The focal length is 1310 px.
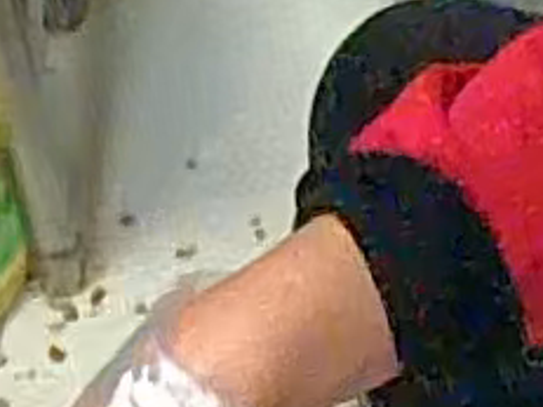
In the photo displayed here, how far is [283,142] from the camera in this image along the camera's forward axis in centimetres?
135.9

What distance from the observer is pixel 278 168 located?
4.415ft

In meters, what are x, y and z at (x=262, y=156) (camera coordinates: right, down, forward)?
(-0.010, -0.048, 1.347)

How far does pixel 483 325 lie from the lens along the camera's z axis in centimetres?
39.1

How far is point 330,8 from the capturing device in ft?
4.67

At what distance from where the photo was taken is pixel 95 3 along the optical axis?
4.405 ft

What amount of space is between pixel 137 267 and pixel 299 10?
0.41 metres

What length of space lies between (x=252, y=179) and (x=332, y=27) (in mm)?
210

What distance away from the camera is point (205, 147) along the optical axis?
131.2cm

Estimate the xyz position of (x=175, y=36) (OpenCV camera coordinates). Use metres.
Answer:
(-0.100, -0.174, 1.363)

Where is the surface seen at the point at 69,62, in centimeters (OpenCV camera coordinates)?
(-20.5, -14.3, 132.6)

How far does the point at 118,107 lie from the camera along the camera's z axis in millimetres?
1322

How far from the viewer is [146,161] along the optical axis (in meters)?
1.29

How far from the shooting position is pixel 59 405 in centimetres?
102.6

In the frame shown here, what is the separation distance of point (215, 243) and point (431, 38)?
661 mm
